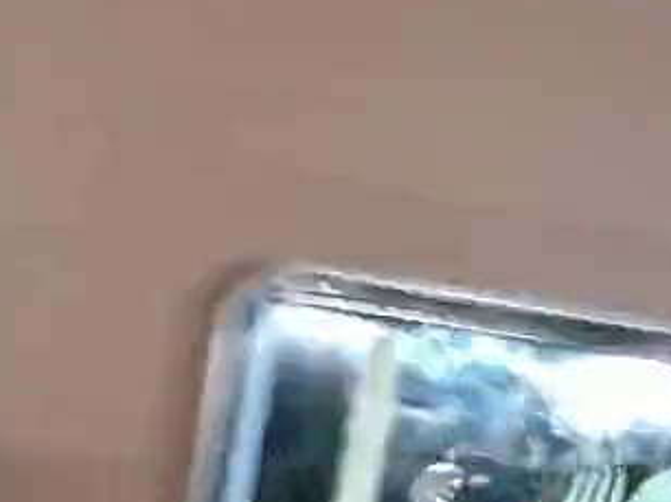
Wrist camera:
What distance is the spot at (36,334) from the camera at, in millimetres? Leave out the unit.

298

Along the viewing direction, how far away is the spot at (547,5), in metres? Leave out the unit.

0.345

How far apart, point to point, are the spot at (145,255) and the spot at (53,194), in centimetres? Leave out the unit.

4.0

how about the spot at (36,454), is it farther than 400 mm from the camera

no

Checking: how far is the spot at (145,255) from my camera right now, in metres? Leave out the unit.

0.308

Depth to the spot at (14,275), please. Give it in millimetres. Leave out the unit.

298

